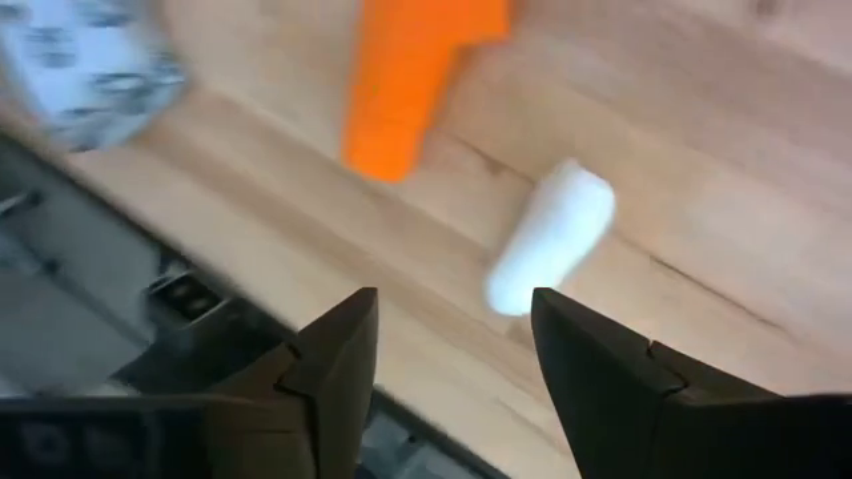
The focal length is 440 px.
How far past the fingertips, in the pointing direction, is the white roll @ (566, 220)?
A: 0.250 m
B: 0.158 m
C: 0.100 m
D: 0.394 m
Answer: C
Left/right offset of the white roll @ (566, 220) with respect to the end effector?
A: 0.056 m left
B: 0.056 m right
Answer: B
